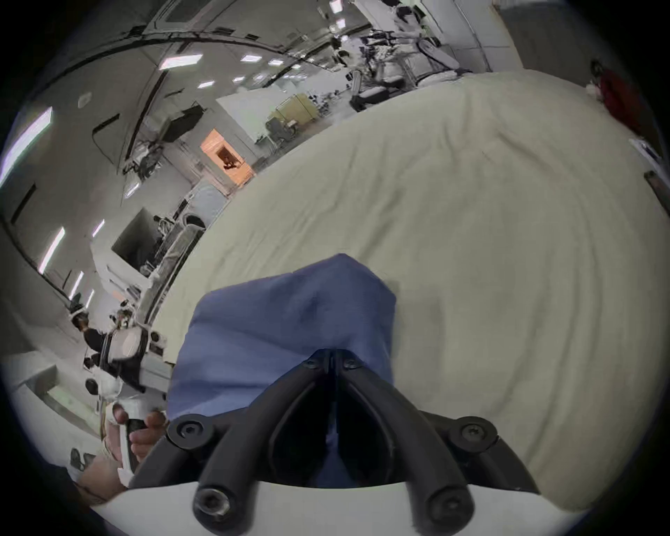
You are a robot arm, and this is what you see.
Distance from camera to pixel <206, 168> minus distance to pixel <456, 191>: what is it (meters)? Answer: About 5.904 meters.
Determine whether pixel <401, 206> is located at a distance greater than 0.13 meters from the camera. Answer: Yep.
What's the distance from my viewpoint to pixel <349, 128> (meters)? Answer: About 0.566 meters.
